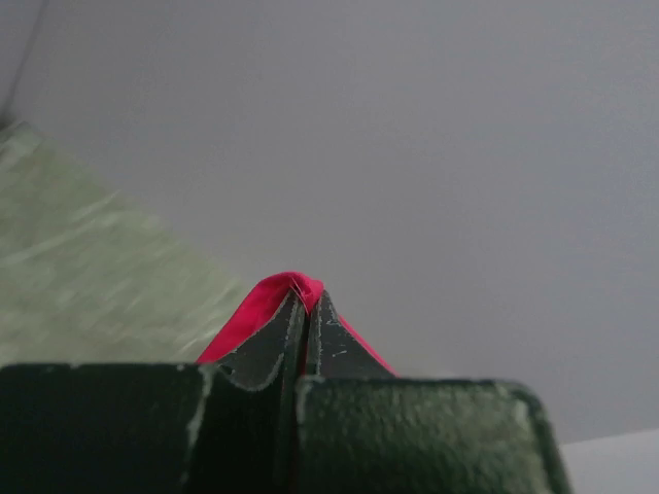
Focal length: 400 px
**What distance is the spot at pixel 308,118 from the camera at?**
about 497 mm

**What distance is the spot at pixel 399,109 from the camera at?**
about 476 mm

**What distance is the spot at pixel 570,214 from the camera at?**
about 536 mm

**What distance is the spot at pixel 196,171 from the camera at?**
about 567 mm

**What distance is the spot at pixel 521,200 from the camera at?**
about 532 mm

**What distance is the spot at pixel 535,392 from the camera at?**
about 793 mm

